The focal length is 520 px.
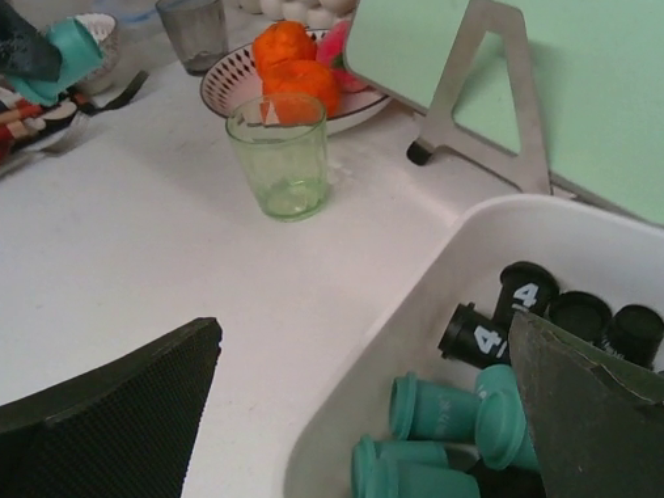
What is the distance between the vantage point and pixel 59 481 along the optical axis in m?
0.077

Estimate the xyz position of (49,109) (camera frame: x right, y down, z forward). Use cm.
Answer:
(-29.9, -14.8, 56.6)

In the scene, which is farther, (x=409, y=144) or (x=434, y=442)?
(x=409, y=144)

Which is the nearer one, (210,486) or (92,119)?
(210,486)

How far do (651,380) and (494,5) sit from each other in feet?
0.922

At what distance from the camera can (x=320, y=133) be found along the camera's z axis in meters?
0.367

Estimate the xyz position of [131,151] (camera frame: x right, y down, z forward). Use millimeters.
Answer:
(-194, -94, 515)

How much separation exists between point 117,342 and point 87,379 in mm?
260

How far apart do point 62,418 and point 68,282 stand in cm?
34.4

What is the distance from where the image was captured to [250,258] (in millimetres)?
383

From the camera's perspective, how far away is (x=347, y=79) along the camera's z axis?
1.667ft

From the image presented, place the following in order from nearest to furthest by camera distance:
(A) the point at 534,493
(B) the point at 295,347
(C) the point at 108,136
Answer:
(A) the point at 534,493
(B) the point at 295,347
(C) the point at 108,136

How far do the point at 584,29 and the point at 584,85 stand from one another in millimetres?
35

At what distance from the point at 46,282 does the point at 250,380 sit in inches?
7.54

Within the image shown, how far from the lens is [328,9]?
0.604 m

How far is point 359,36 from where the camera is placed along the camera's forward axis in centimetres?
47.4

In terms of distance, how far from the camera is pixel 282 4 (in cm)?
65.8

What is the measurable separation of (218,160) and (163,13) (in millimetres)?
208

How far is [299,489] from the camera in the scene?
205 millimetres

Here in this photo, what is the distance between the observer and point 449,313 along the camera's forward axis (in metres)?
0.307

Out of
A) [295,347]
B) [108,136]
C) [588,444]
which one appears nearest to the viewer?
[588,444]

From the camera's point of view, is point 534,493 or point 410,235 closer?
point 534,493

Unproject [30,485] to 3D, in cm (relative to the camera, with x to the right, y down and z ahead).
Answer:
(-4.1, 3.2, 7.1)
